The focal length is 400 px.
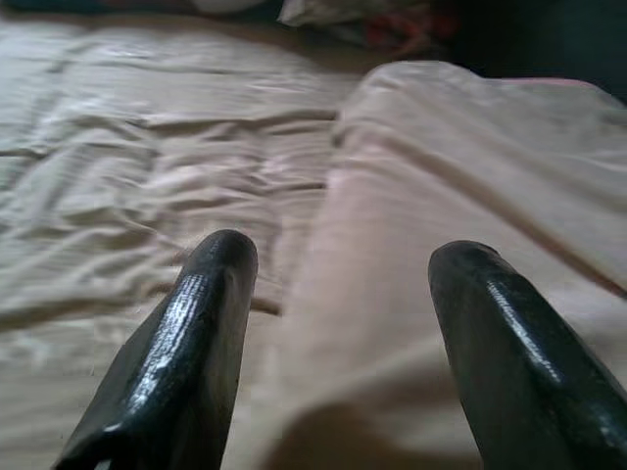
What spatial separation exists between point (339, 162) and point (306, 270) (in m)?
0.16

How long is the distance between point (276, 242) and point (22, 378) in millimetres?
256

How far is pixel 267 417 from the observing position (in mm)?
195

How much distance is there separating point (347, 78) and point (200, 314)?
796 millimetres

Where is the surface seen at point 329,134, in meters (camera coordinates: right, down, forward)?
(0.022, -0.160, 0.624)

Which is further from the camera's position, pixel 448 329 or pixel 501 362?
pixel 448 329

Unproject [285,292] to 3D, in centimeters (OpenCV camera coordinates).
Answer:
(-3.0, 5.6, 39.2)

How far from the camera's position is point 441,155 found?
1.297 feet

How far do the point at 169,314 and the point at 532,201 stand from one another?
357 mm

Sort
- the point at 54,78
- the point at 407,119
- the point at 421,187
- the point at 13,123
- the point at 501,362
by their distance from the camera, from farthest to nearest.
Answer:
the point at 54,78 → the point at 13,123 → the point at 407,119 → the point at 421,187 → the point at 501,362

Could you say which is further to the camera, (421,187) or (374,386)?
(421,187)

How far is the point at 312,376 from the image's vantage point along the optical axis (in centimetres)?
20.8

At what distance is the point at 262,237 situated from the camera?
45.3 cm

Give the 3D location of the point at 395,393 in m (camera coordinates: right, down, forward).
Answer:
(0.038, 0.075, 0.188)

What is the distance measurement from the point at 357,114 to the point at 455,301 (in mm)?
451

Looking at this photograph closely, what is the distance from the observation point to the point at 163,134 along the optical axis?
56.8cm

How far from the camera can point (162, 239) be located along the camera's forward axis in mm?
423

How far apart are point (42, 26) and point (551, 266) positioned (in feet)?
3.27

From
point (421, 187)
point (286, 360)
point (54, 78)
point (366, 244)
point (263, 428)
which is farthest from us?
point (54, 78)

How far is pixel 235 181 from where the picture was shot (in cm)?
51.7

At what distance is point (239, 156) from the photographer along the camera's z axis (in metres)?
0.56

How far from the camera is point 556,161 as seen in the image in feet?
1.30

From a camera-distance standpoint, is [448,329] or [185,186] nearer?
[448,329]
